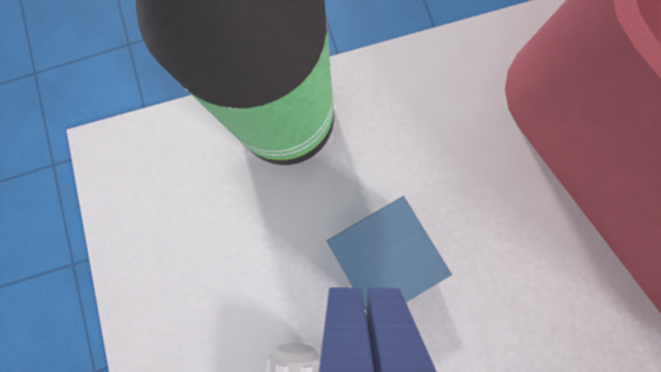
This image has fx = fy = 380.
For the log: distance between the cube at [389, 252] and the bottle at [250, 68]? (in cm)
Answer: Roughly 10.0 cm.
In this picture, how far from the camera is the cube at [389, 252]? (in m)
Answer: I'd say 0.168 m.
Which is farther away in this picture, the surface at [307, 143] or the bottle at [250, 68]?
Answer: The surface at [307, 143] is further.
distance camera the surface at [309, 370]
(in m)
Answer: I'd estimate 0.178 m.
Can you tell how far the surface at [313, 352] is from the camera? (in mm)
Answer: The depth is 186 mm.
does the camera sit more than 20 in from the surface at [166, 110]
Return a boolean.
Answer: false
